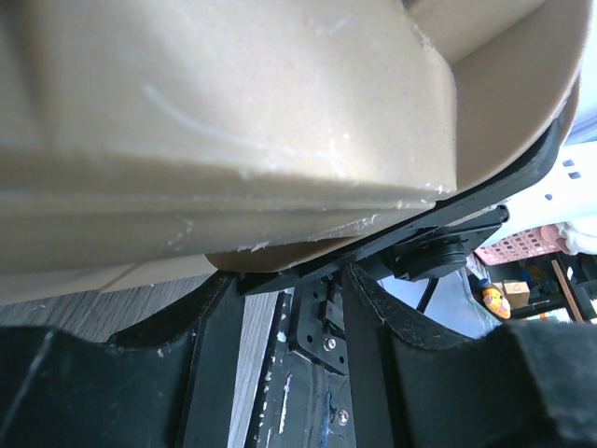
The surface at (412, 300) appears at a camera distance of 46.9 cm.
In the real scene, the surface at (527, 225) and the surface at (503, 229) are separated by 2.4 cm, point to point.
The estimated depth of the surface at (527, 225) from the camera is 26.4 cm.
